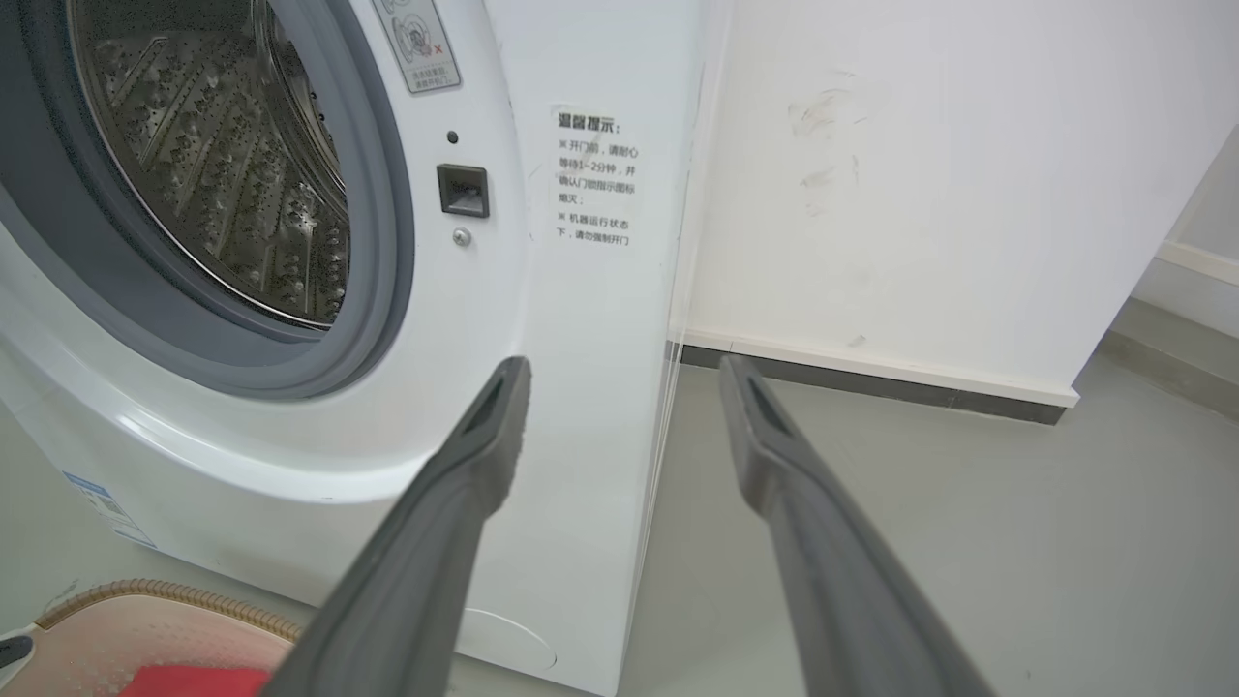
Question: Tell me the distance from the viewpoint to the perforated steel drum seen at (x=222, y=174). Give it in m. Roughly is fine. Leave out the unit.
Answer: 0.54

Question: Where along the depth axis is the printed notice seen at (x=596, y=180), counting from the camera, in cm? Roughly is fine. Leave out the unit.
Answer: 18

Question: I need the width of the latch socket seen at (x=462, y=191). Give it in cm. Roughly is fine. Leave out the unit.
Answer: 2

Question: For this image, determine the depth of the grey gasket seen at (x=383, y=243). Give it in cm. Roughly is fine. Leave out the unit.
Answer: 23

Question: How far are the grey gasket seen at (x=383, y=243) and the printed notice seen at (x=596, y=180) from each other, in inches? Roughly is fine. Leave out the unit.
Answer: 5

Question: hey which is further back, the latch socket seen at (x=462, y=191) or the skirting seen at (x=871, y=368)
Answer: skirting

